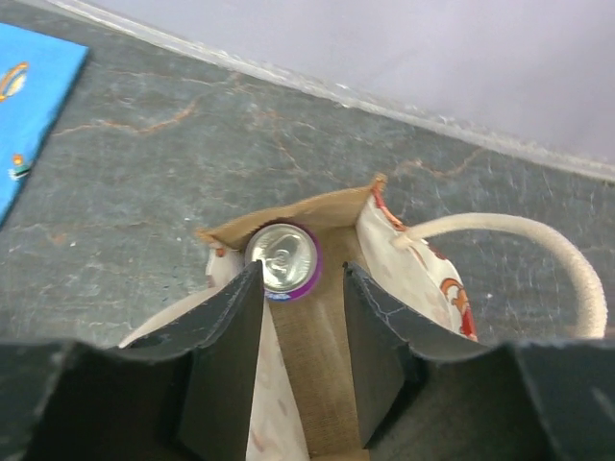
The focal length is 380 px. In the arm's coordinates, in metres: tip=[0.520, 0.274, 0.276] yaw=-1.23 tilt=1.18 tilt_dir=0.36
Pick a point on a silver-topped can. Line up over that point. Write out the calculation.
Silver-topped can: at (286, 249)
Where the gripper would land: (313, 316)
Gap right in the image ≈ -0.018 m
Gap up in the image ≈ 0.044 m
Image right, in the arm's axes = (cos(yaw), sin(yaw)) = (cos(-1.23), sin(-1.23)) = (0.334, -0.942)
Image up, in the arm's axes = (-sin(yaw), cos(yaw)) = (0.942, 0.334)
Move = gap right * image right + gap up * image up = -0.018 * (0.334, -0.942) + 0.044 * (0.942, 0.334) = (0.035, 0.032) m
Goal = tip + move = (0.520, 0.274) + (0.035, 0.032) = (0.555, 0.306) m
Length of the move = sqrt(0.035^2 + 0.032^2) = 0.047 m
Lined up before the move (within 0.02 m)? 0.047 >= 0.02, so no
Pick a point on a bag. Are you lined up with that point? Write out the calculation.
Bag: at (312, 412)
Where the gripper would land: (313, 316)
Gap right in the image ≈ 0.000 m
Gap up in the image ≈ -0.093 m
Image right, in the arm's axes = (cos(yaw), sin(yaw)) = (cos(-1.23), sin(-1.23)) = (0.334, -0.942)
Image up, in the arm's axes = (-sin(yaw), cos(yaw)) = (0.942, 0.334)
Move = gap right * image right + gap up * image up = 0.000 * (0.334, -0.942) + (-0.093) * (0.942, 0.334) = (-0.088, -0.031) m
Goal = tip + move = (0.520, 0.274) + (-0.088, -0.031) = (0.432, 0.243) m
Length of the move = sqrt((-0.088)^2 + (-0.031)^2) = 0.093 m
Lined up (within 0.02 m)? 0.093 >= 0.02, so no
